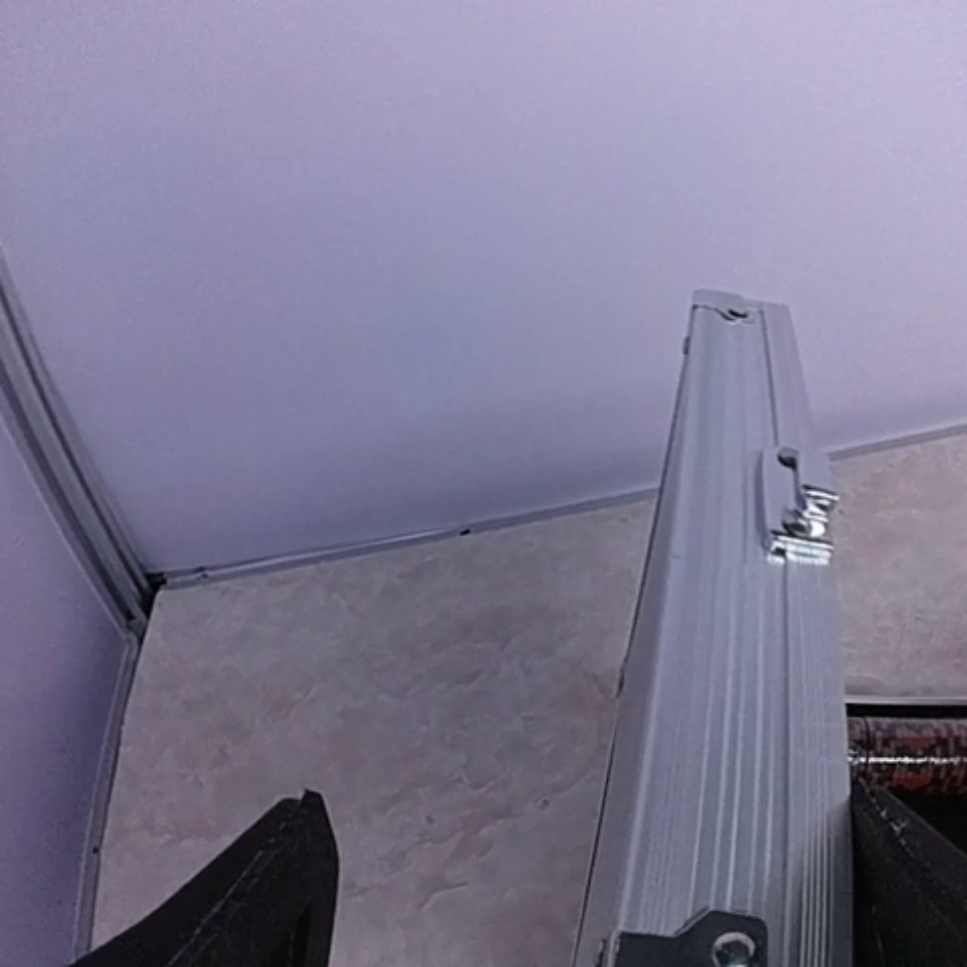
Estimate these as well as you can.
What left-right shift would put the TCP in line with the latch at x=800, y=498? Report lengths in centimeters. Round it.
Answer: Right 4 centimeters.
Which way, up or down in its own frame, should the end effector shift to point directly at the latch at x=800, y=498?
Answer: Up.
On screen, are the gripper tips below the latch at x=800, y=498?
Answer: Yes.
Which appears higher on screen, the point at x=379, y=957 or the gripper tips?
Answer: The gripper tips.
